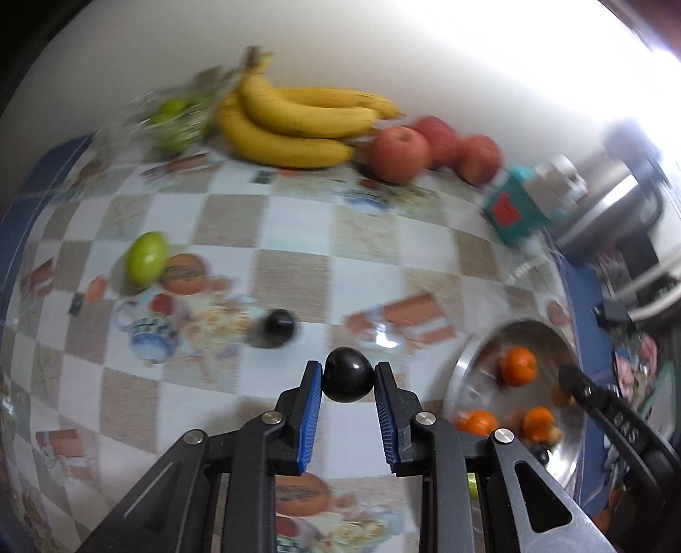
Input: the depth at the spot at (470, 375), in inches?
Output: Close to 8.6 inches.
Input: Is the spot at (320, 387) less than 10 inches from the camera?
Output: yep
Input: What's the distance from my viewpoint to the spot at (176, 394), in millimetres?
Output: I'd estimate 162 millimetres.
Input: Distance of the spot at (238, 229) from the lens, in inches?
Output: It's 8.7 inches away.
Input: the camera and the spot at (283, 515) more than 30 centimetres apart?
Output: nope
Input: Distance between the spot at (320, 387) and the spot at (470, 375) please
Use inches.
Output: Around 6.8 inches, point to point.
